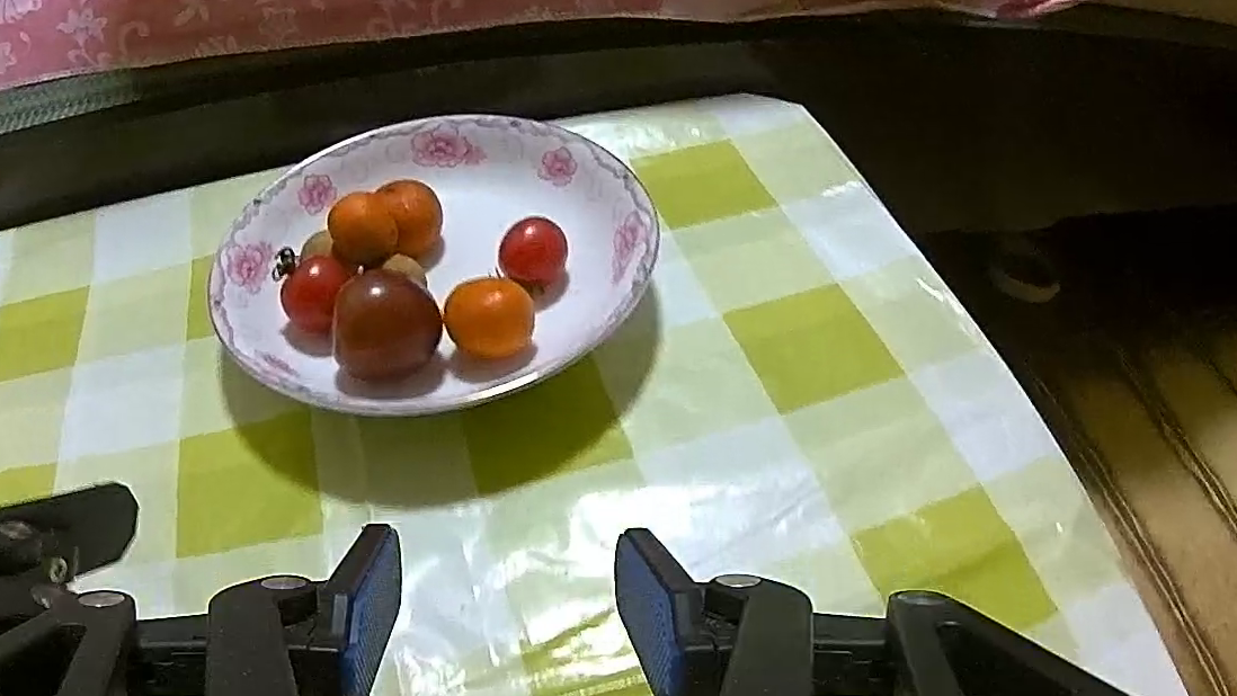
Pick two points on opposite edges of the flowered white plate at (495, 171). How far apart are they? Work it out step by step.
Physical size ≈ 18.0 cm
Opposite edges: (211, 312), (656, 218)
Size in the image = √((656 − 211)² + (312 − 218)²) = 455 px
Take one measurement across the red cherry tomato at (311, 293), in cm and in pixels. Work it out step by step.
Physical size ≈ 3.0 cm
Opposite edges: (298, 325), (328, 255)
Size in the image = √((328 − 298)² + (325 − 255)²) = 76 px
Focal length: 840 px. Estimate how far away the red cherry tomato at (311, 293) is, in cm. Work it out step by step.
Depth = focal length × physical size / size in the image = 840 × 3.0 / 76 = 33.2 cm
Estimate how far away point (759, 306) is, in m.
0.333
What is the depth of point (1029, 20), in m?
0.429
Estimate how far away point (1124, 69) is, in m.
0.460
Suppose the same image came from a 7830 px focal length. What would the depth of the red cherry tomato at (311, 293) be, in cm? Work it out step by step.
Depth = focal length × physical size / size in the image = 7830 × 3.0 / 76 = 309.1 cm
